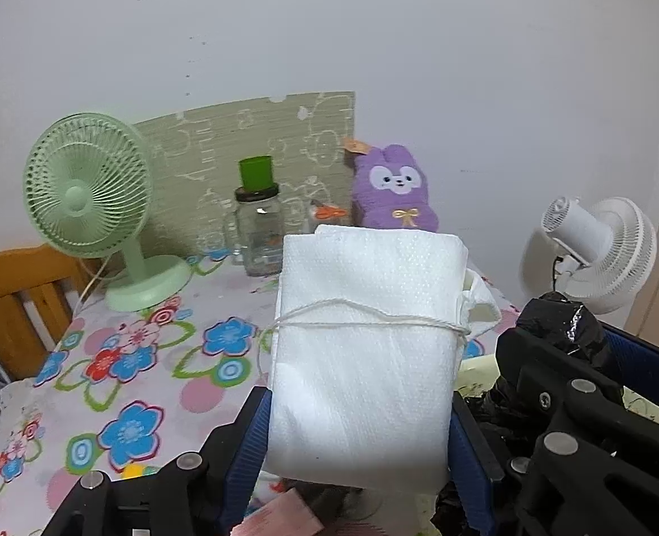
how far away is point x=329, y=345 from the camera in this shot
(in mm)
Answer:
109 mm
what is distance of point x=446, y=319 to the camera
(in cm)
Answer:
9.9 cm
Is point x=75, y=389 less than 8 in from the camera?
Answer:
No
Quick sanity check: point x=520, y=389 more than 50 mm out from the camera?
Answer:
Yes
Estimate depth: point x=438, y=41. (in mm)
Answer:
556 mm
